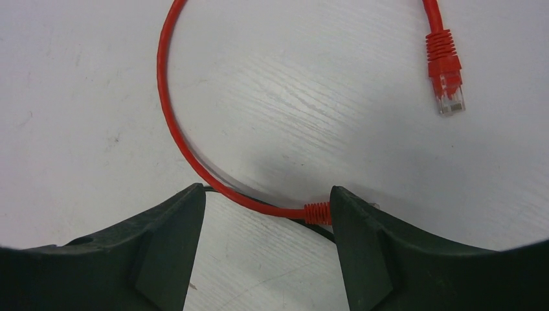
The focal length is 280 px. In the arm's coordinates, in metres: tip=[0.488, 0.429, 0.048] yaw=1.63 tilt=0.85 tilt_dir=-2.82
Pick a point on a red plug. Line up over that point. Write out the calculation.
Red plug: pixel (445, 66)
Spot straight below the gripper: (282, 180)
Offset right in the picture ~ 0.088 m
Offset up in the picture ~ 0.064 m
Picture right, in the arm's axes = (cos(yaw), sin(yaw)) = (cos(1.63), sin(1.63)) = (-0.059, 0.998)
Picture up, in the arm's axes = (-sin(yaw), cos(yaw)) = (-0.998, -0.059)
Move = offset right * picture right + offset up * picture up = 0.088 * (-0.059, 0.998) + 0.064 * (-0.998, -0.059) = (-0.069, 0.084) m
Target = tip + move = (0.488, 0.429) + (-0.069, 0.084) = (0.419, 0.513) m
Length of the move = sqrt((-0.069)**2 + 0.084**2) = 0.109 m
Already lined up (within 0.02 m)? 0.109 >= 0.02, so no
